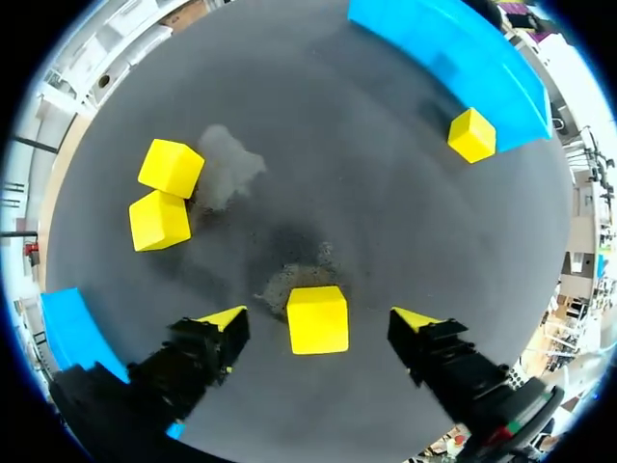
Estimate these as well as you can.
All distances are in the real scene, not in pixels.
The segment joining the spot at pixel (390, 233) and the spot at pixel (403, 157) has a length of 2.2 in.
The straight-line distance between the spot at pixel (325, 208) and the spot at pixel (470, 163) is 5.4 in.
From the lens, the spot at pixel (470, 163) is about 5.2 in away.
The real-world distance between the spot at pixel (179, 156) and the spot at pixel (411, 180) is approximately 5.9 in.
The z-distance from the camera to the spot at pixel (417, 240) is 5.1 in.
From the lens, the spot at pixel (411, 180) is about 5.1 in away.
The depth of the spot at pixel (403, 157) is 5.0 in.
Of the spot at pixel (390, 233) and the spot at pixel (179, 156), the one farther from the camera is the spot at pixel (390, 233).
